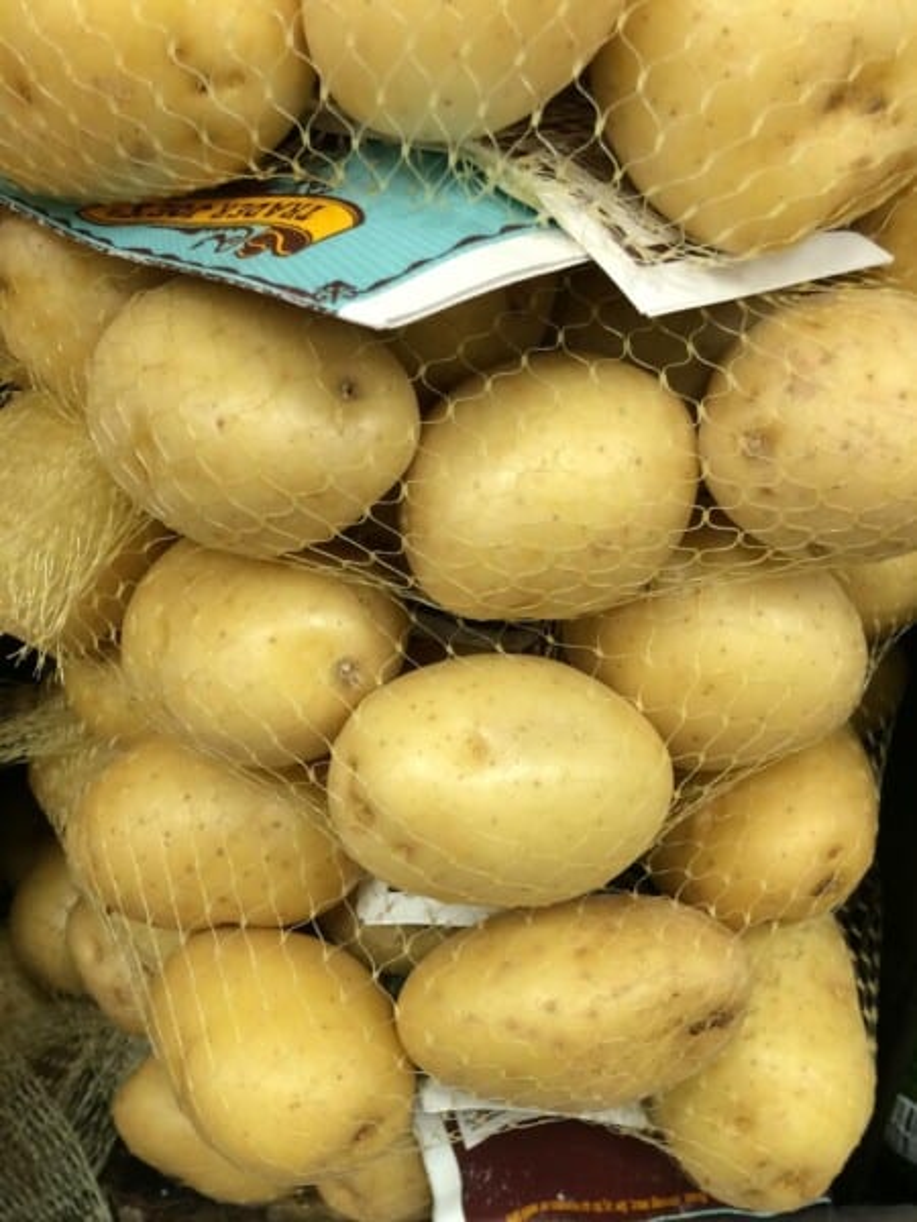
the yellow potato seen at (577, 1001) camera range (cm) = 42.7
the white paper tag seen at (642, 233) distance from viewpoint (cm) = 40.6
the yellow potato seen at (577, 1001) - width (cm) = 4.2
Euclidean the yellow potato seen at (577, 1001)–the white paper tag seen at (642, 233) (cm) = 15.5
